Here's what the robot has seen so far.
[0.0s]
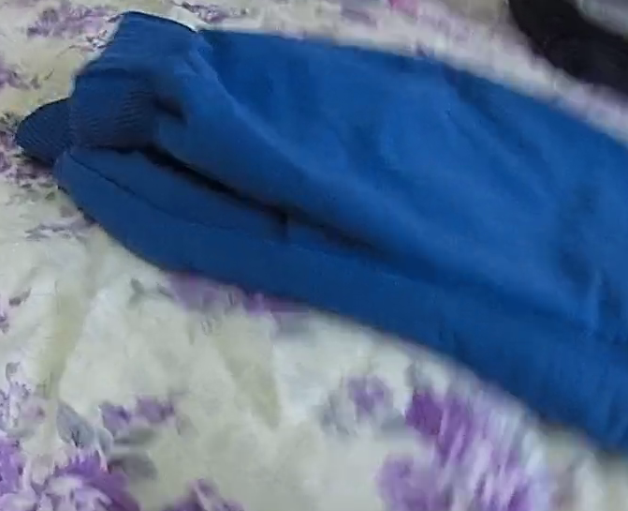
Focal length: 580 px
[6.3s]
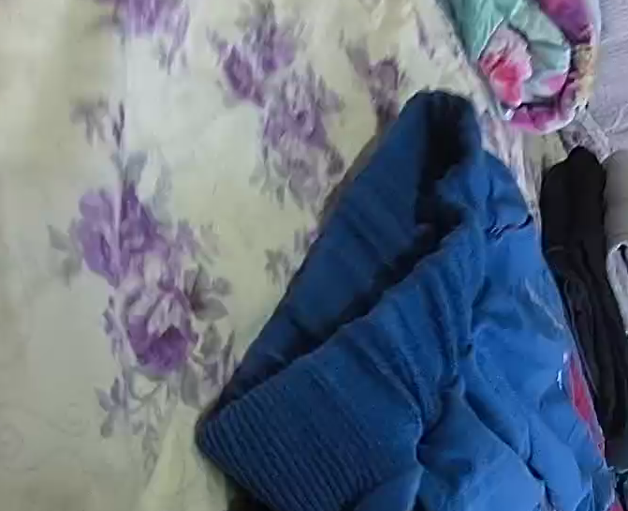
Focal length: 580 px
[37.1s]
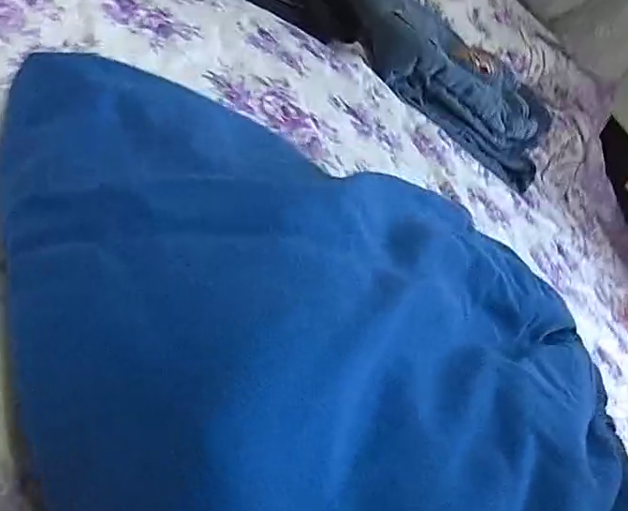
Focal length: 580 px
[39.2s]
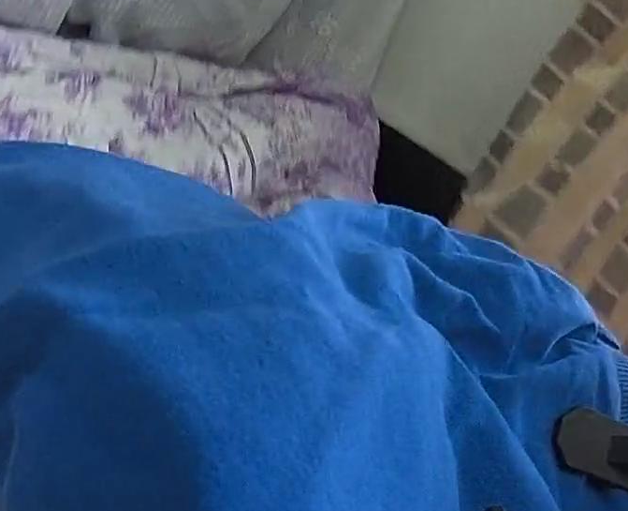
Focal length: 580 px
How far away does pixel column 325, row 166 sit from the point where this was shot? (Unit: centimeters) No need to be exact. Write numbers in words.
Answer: sixty-six centimetres
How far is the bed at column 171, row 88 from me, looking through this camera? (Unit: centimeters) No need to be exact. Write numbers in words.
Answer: fifty-seven centimetres
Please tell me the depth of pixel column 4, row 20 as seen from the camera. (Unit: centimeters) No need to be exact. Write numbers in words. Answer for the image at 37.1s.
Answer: nineteen centimetres
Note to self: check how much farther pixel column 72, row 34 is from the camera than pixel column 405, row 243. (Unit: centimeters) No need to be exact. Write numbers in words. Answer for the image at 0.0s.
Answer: fourteen centimetres
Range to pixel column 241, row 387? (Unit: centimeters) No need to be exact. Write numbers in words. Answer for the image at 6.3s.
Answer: twelve centimetres
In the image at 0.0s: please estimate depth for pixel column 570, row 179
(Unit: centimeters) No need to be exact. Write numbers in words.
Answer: twenty-two centimetres
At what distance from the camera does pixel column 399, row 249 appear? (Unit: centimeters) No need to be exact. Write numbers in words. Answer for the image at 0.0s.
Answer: fifteen centimetres
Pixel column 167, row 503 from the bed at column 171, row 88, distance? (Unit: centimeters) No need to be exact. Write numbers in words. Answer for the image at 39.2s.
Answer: fifty-six centimetres
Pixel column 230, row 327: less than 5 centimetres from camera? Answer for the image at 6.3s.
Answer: no
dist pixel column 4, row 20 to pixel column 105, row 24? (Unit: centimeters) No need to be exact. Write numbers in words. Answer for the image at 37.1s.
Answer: six centimetres
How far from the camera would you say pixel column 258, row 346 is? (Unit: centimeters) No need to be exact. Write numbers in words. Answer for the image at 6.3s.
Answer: thirteen centimetres
